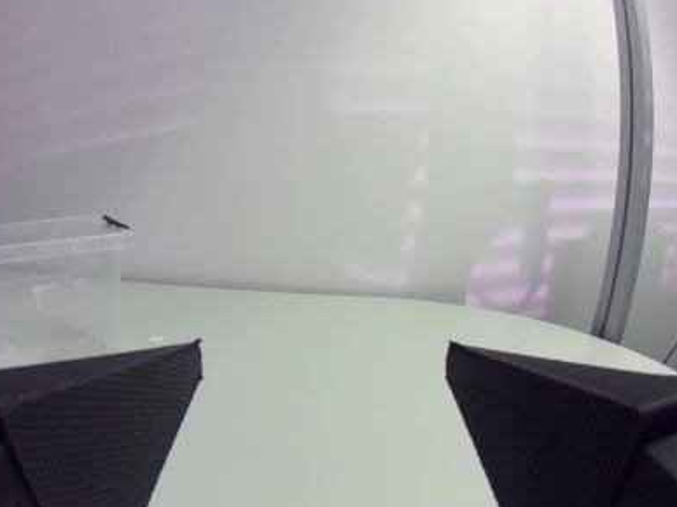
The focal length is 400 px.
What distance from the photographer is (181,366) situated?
0.096 meters

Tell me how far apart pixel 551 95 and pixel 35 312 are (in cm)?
99.8

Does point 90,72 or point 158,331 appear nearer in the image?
point 158,331

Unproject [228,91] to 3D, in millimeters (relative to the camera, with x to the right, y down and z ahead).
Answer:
(-219, -324, 729)

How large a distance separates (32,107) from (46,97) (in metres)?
0.051

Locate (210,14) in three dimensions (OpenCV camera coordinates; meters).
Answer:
(-0.262, -0.495, 0.687)

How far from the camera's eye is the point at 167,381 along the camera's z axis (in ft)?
0.290

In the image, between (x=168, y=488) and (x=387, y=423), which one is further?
(x=387, y=423)

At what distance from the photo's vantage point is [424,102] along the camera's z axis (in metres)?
0.748

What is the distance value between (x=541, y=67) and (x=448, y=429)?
77.5 cm

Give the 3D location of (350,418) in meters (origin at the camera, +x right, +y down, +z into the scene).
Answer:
(0.013, 0.173, 0.393)

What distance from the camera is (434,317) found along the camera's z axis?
703 millimetres

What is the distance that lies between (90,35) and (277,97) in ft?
1.591

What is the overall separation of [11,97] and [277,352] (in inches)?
36.16

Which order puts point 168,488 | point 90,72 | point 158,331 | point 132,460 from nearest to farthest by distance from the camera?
point 132,460 < point 168,488 < point 158,331 < point 90,72

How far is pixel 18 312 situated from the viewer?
1.058 ft

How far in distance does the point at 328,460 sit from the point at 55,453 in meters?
0.318

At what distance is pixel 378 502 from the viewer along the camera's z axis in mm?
274

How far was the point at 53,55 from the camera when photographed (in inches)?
26.64

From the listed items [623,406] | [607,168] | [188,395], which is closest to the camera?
[623,406]

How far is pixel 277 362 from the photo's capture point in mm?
503

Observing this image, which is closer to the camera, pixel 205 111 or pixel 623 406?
pixel 623 406

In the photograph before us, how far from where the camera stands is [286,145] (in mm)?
759
